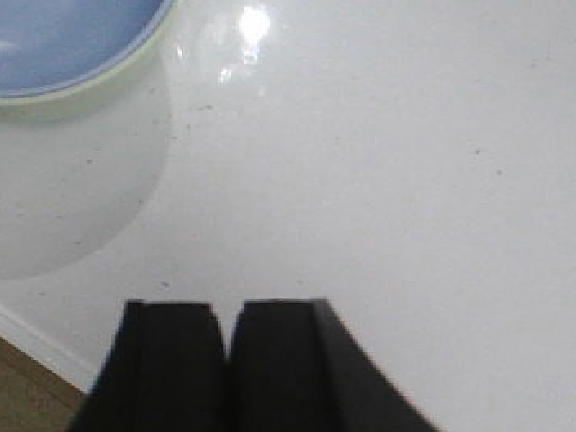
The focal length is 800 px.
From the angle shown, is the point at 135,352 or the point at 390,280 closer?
the point at 135,352

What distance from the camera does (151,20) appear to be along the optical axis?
292 mm

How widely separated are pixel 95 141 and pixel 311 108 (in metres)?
0.095

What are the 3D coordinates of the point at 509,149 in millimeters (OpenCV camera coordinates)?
(95, -29, 360)

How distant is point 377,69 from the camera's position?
0.365m

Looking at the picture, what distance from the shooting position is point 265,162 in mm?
342

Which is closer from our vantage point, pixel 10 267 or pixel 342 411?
pixel 342 411

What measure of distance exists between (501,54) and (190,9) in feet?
0.473

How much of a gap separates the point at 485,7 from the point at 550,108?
5.8cm

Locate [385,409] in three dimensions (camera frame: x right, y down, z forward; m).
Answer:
(0.010, 0.021, 0.091)

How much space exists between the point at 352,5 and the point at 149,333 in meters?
0.298

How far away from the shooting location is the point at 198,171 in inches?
13.25

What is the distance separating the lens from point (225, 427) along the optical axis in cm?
9.6

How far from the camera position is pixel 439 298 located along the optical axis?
333 millimetres

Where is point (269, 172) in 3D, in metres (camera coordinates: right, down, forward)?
(-0.008, -0.018, 0.341)

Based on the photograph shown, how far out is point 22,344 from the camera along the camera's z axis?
30.5 centimetres

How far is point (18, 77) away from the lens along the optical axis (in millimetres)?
319

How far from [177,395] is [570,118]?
314 millimetres

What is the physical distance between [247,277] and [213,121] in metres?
0.070

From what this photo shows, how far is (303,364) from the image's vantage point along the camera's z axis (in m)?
0.102

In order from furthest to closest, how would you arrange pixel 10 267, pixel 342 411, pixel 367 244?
pixel 367 244 → pixel 10 267 → pixel 342 411

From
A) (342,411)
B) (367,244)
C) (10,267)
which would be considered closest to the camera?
(342,411)

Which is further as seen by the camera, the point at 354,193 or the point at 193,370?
the point at 354,193
